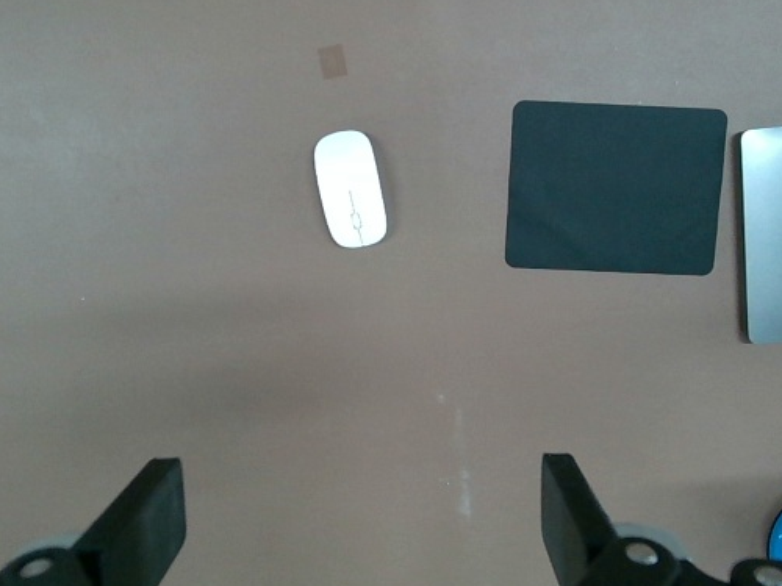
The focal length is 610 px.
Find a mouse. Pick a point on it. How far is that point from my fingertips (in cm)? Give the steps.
Where the fingertips would meet: pixel (365, 467), depth: about 16.4 cm
Mouse: pixel (351, 188), depth: about 58.0 cm
Ahead = object depth - fingertip depth = 58.0 - 16.4 = 41.6 cm
Right of the fingertips: about -4.0 cm
Down from the fingertips: about -11.0 cm
Straight-line distance = sqrt(ahead^2 + right^2 + down^2) = sqrt(41.6^2 + (-4.0)^2 + (-11.0)^2) = 43.2 cm
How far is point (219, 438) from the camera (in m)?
0.626
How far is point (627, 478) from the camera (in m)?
0.625
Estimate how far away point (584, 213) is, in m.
0.596
